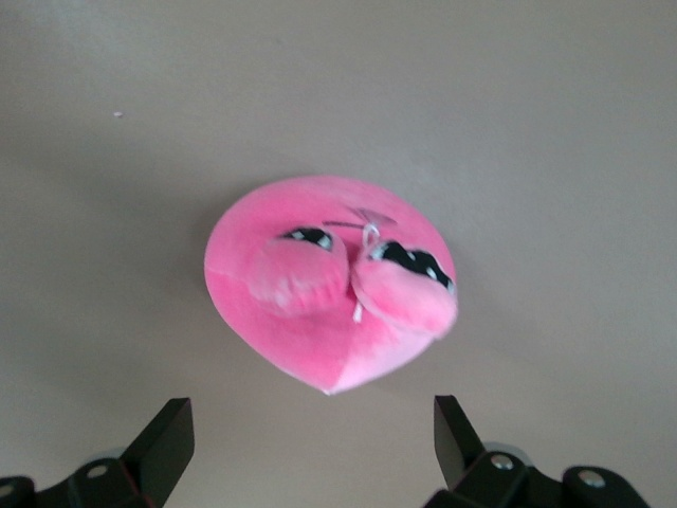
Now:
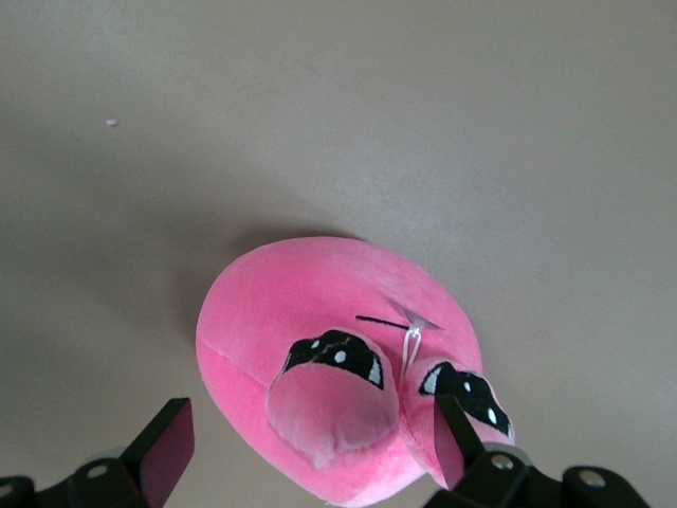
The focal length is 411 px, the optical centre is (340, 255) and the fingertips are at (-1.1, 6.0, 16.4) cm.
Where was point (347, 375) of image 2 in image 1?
[300, 242]
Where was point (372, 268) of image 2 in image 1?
[339, 189]
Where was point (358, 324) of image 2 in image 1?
[323, 227]
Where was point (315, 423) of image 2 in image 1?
[274, 273]
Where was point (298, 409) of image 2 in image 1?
[263, 268]
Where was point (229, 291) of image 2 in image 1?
[223, 225]
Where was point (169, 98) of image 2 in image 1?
[162, 86]
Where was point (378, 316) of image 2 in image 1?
[340, 220]
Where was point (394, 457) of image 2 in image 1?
[364, 327]
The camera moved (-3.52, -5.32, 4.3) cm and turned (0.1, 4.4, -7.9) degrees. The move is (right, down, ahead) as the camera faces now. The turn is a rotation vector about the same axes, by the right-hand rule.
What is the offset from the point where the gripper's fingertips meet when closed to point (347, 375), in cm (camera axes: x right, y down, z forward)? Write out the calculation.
In image 1: (300, 242)
Lens distortion: small
With the camera's turn undone = (300, 242) rotated by (-0.1, -4.4, 7.9) degrees = (270, 235)
Parallax in y = 235 - 375 = -140 px
Pixels from centre = 235 - 255 = -20 px
Depth = (focal length * move down - pixels from centre * move ahead) / parallax = (411 * (-5.32) - (-20) * 4.3) / (-140) = (-2186.52 - (-86)) / (-140) = -2100.52 / (-140) = 15.0 cm
Right of the camera = (x - centre x) * depth / focal length = (347 - 340) * 15.0 / 411 = 0.3 cm
Down from the camera = (y - centre y) * depth / focal length = (375 - 255) * 15.0 / 411 = 4.4 cm
Offset = (right, down, depth) - fingertips = (0.3, 4.4, 15.0) - (-1.1, 6.0, 16.4) = (1.4, -1.6, -1.4) cm
Would the fingertips close on that exact spot? maybe
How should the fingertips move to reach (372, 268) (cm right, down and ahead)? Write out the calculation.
In image 1: (339, 189)
Lens distortion: small
With the camera's turn undone = (339, 189) rotated by (-0.1, -4.4, 7.9) degrees = (317, 188)
Parallax in y = 188 - 268 = -80 px
Pixels from centre = 188 - 255 = -67 px
Depth = (focal length * move down - pixels from centre * move ahead) / parallax = (411 * (-5.32) - (-67) * 4.3) / (-80) = (-2186.52 - (-288.1)) / (-80) = -1898.42 / (-80) = 23.7 cm
Right of the camera = (x - centre x) * depth / focal length = (372 - 340) * 23.7 / 411 = 1.8 cm
Down from the camera = (y - centre y) * depth / focal length = (268 - 255) * 23.7 / 411 = 0.7 cm
Offset = (right, down, depth) - fingertips = (1.8, 0.7, 23.7) - (-1.1, 6.0, 16.4) = (2.9, -5.3, 7.3) cm
Would the fingertips close on that exact spot? no
